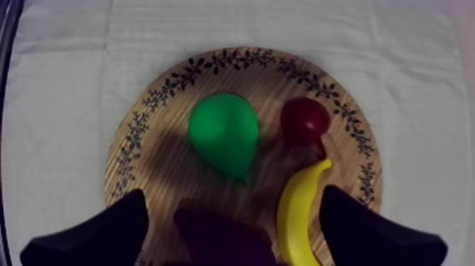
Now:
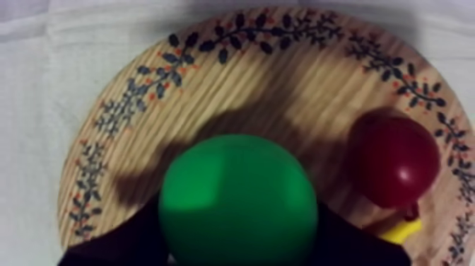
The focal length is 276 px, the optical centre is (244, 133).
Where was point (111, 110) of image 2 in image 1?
[154, 94]
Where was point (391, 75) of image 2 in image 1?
[303, 80]
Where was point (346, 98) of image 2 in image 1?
[278, 92]
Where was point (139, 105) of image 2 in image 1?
[171, 93]
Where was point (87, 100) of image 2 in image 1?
[136, 90]
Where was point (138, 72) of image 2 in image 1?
[172, 76]
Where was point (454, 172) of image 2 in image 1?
[352, 135]
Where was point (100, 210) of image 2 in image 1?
[138, 155]
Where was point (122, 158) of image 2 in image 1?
[158, 122]
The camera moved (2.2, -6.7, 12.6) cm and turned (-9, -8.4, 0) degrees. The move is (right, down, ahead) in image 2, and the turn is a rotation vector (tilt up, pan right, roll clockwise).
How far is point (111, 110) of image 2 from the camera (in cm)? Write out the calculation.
In image 1: (154, 94)
Lens distortion: too large to triangulate
Depth by eye ≈ 13.8 cm
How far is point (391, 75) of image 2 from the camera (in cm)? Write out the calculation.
In image 1: (303, 80)
Lens distortion: too large to triangulate
Depth by eye ≈ 13.3 cm
